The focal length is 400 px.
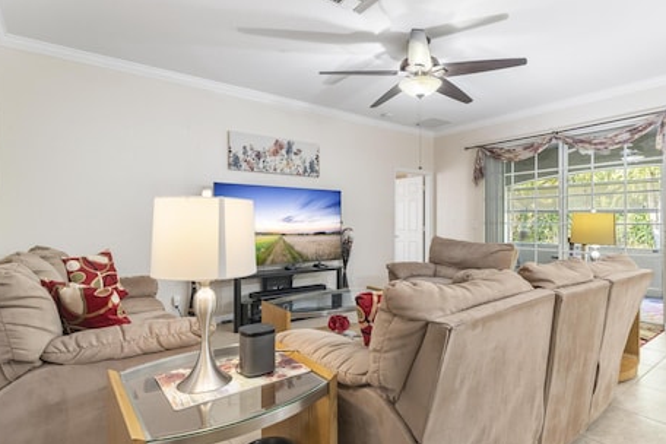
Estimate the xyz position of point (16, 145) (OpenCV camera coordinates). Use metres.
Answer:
(-2.54, -0.62, 3.59)

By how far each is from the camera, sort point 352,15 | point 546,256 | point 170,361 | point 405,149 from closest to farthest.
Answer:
point 170,361 < point 352,15 < point 546,256 < point 405,149

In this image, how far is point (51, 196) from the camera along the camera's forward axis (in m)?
3.70

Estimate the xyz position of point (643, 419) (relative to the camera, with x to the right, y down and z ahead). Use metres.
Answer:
(1.76, 1.12, 2.04)

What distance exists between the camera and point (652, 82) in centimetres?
381

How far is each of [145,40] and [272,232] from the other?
2140mm

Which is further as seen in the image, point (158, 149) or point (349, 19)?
point (158, 149)

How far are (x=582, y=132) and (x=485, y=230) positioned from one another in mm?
1770

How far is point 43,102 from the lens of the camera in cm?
368

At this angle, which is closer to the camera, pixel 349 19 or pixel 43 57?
pixel 349 19

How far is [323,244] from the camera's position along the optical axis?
196 inches

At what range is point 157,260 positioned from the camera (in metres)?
1.28

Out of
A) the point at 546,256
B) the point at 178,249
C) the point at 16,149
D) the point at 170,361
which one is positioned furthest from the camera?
the point at 546,256

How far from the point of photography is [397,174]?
6260mm

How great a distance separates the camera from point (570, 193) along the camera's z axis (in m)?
4.57

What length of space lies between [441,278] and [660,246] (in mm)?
2308

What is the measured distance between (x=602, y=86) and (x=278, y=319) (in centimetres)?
414

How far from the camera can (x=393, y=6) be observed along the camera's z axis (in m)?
2.72

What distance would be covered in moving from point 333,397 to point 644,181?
4391 mm

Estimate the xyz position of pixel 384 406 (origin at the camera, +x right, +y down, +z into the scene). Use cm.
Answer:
(17, 59, 125)

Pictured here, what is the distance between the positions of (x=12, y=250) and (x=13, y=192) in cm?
48

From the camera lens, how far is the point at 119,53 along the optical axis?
3.76m

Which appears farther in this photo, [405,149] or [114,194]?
[405,149]
